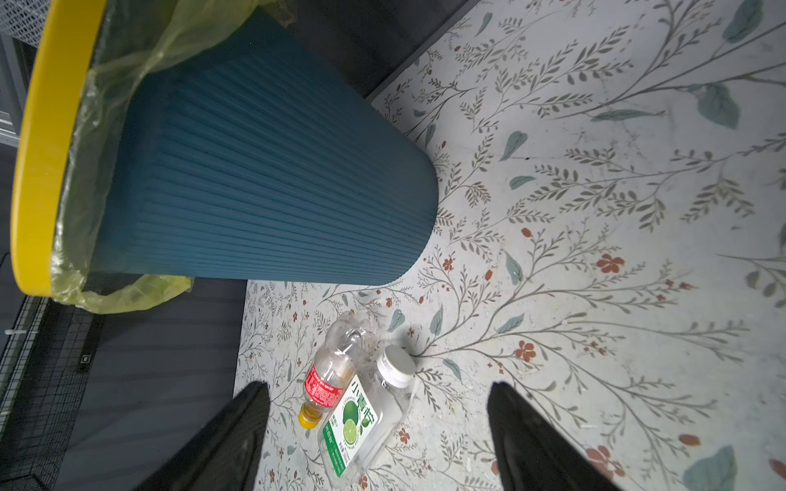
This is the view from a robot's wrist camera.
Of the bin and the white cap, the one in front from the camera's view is the bin.
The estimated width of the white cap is 0.04 m.
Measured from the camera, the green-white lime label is 0.31 m away.
